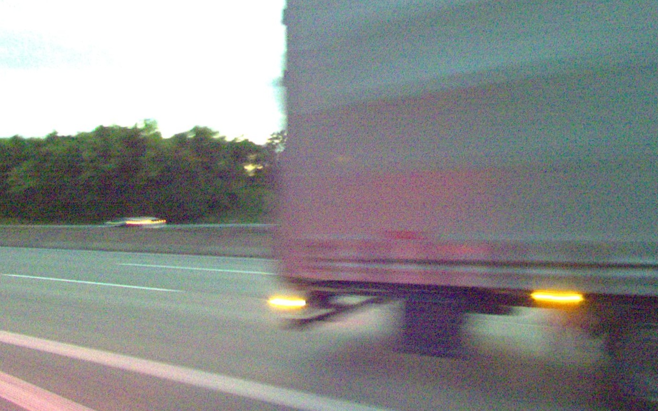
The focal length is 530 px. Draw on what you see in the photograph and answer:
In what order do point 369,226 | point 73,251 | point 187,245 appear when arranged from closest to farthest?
1. point 369,226
2. point 187,245
3. point 73,251

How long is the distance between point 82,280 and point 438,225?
9.98m

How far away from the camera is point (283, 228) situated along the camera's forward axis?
5150 mm

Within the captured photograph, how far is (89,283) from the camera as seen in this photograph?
1123 cm

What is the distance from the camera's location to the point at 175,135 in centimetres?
7740

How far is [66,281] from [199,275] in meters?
3.04

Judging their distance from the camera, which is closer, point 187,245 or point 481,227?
point 481,227

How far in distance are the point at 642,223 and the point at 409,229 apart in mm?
1640

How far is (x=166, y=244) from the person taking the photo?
21.1m

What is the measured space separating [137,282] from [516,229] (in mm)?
9500

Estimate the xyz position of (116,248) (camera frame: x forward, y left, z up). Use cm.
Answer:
(2238, 913, -178)

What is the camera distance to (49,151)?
246ft

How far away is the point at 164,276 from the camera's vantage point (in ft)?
41.8

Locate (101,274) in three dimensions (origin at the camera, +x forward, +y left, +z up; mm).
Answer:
(13526, 5926, -1724)

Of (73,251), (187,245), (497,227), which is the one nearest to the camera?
(497,227)

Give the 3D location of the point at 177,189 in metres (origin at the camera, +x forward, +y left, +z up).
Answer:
(68.10, 19.77, 2.08)

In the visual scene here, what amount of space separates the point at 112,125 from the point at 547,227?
2961 inches

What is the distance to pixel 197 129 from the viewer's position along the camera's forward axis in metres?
72.7

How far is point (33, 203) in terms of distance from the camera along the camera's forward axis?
73.0m

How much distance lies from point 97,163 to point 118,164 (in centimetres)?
393

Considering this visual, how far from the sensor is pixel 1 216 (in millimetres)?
75545

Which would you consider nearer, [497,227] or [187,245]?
[497,227]

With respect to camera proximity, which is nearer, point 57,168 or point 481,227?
point 481,227
